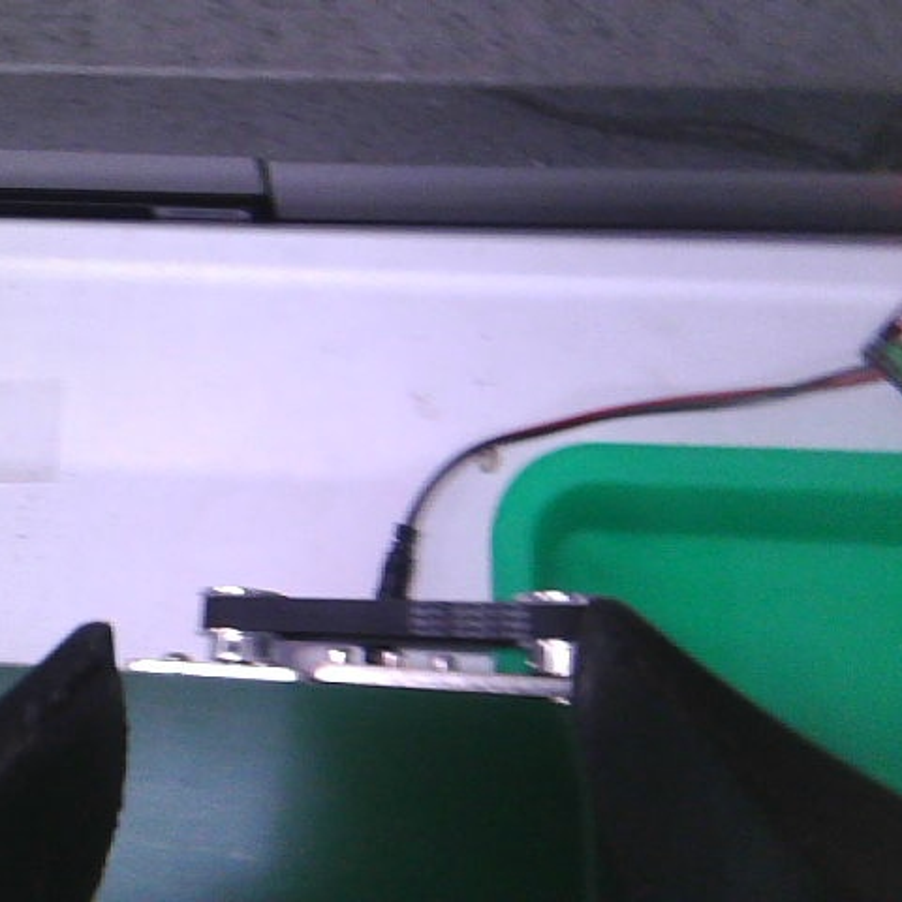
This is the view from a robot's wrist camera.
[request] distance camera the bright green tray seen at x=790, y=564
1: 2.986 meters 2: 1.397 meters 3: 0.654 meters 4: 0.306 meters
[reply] 4
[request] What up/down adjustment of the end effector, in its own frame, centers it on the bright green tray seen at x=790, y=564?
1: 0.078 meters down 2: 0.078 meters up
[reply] 1
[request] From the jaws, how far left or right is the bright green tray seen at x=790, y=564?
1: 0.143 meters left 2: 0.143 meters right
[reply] 2
